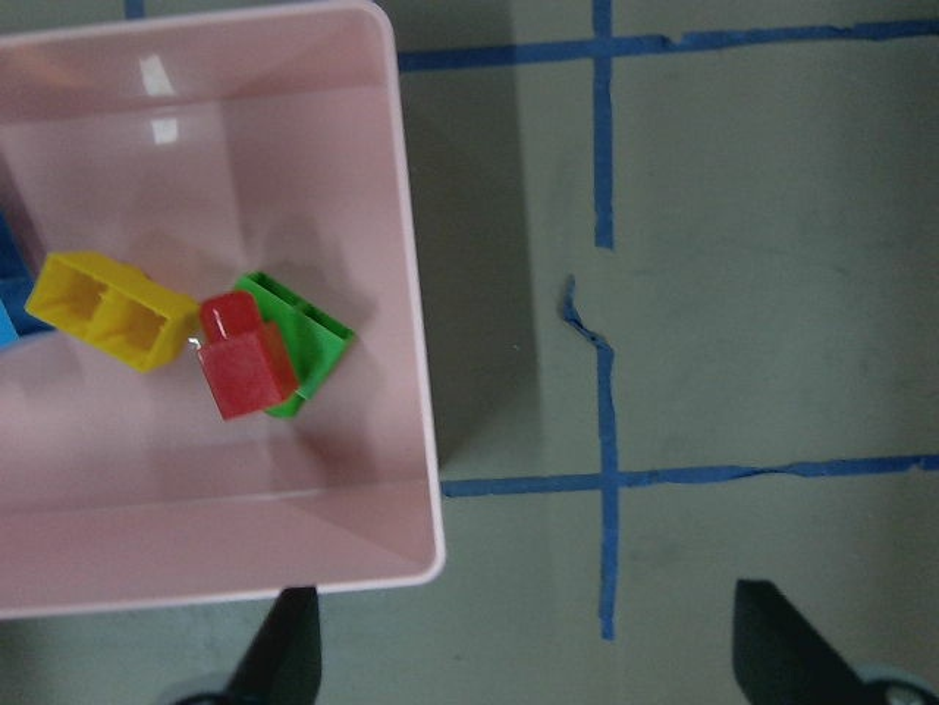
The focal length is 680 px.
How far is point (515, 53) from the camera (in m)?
0.356
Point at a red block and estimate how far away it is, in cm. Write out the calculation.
Location: (242, 356)
Edges: (220, 295), (262, 409)
Size in pixels = √((262 - 220)² + (409 - 295)²) = 121 px
True size ≈ 5.8 cm
Depth = focal length · true size / size in pixels = 680 · 5.8 / 121 = 32.6 cm
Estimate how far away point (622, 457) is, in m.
0.394
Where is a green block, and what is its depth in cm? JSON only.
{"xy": [317, 338], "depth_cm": 34.8}
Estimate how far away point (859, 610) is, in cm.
41.1
